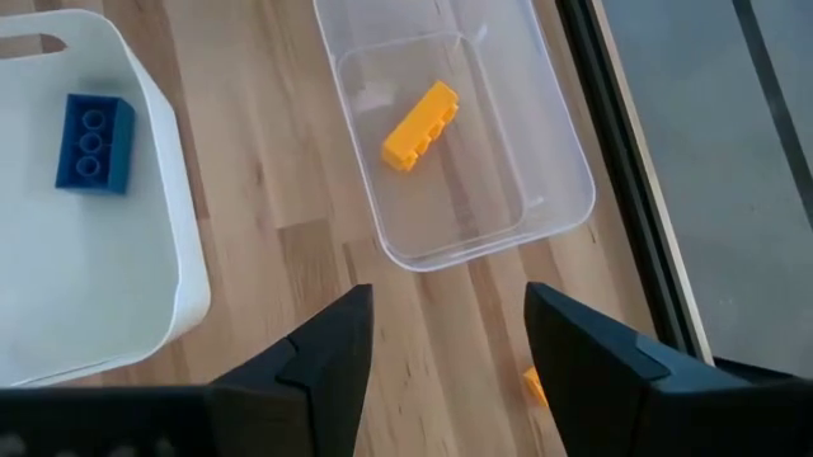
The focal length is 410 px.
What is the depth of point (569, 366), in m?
0.081
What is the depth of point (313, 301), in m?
0.302
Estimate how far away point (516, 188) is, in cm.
33.8
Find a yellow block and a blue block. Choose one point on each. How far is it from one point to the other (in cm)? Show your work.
Yellow block: at (419, 131), depth ≈ 29.9 cm
Blue block: at (99, 116), depth ≈ 27.3 cm
Gap in the image plane ≈ 21.6 cm
Depth gap = 29.9 − 27.3 = 2.6 cm
Straight-line distance = √(gap in the image plane² + depth gap²) = √(21.6² + 2.6²) = 21.8 cm
